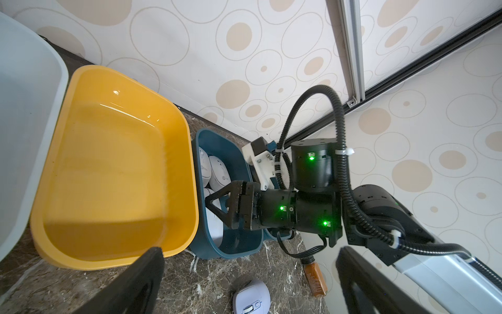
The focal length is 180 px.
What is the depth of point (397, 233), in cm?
18.2
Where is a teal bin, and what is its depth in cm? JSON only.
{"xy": [241, 243], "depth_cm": 37.7}
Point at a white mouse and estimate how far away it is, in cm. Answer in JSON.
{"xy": [251, 298], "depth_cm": 32.1}
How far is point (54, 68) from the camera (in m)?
0.196
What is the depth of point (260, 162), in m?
0.310
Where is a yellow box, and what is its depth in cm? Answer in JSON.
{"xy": [115, 205], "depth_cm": 23.7}
